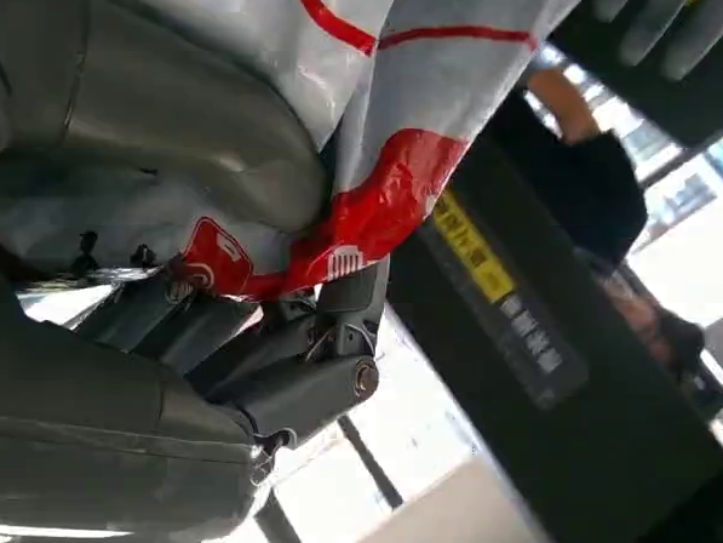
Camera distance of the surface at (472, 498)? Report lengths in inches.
It's about 74.7 inches away.
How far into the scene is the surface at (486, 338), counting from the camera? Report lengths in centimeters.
Roughly 37.5 centimeters.
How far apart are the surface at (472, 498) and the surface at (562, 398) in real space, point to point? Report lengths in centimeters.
About 171.1 centimeters.
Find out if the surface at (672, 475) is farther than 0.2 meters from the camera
yes
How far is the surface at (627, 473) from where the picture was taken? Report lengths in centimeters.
35.8 centimeters from the camera.
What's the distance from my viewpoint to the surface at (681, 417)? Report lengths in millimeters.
I'd estimate 366 millimeters.
